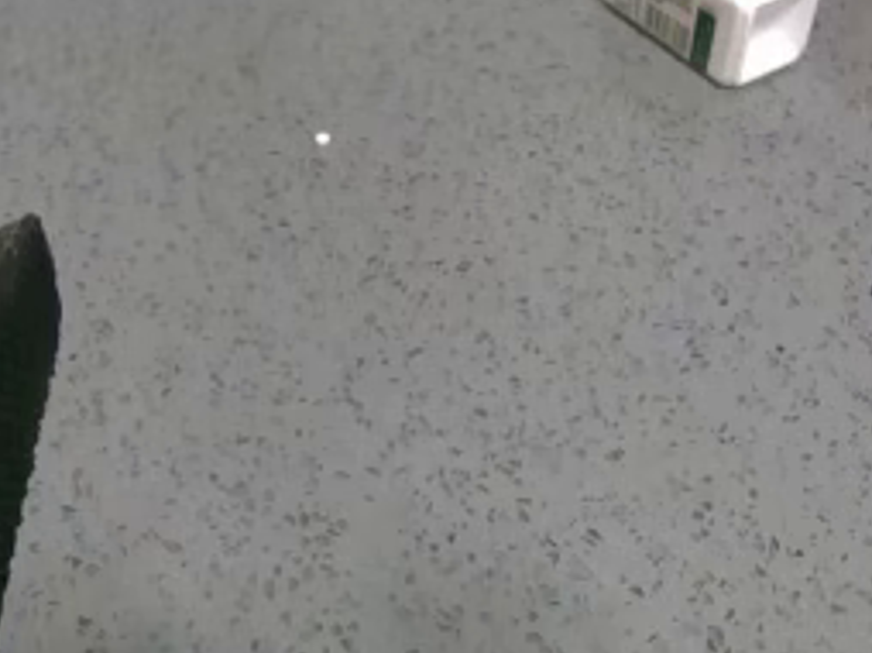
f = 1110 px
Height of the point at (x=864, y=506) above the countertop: 0 cm.
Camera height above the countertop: 26 cm.
